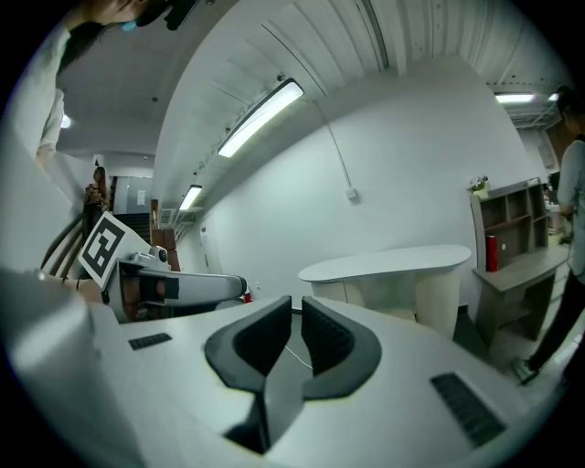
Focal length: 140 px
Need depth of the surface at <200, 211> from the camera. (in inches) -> 135
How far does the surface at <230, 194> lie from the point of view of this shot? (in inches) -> 95
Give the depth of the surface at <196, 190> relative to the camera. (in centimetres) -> 213
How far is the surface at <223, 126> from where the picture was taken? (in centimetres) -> 140
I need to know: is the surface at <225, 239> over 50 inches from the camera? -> yes
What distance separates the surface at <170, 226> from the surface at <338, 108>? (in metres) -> 5.23
